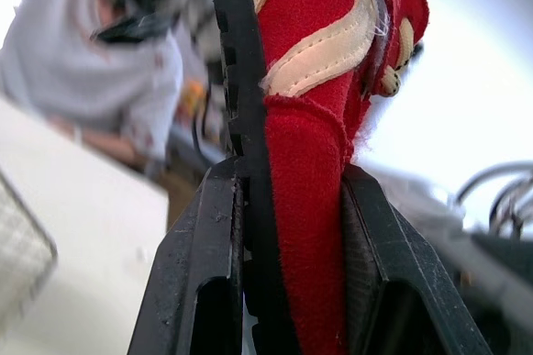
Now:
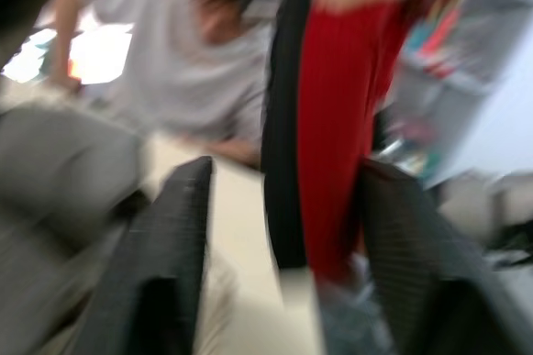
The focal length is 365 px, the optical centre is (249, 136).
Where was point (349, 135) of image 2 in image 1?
moved
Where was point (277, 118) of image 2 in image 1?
moved
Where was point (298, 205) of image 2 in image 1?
moved
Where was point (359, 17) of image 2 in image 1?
moved
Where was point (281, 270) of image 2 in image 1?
moved
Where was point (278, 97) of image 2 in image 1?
moved
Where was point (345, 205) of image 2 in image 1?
moved
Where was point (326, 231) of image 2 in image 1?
moved
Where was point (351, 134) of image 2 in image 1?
moved
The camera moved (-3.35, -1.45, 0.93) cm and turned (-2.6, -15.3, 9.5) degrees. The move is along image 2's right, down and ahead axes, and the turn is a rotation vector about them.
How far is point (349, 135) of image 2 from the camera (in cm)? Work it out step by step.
In image 1: it moved, so can't triangulate
Estimated depth ≈ 8.0 cm
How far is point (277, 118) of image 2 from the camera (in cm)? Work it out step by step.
In image 1: it moved, so can't triangulate
Estimated depth ≈ 8.0 cm
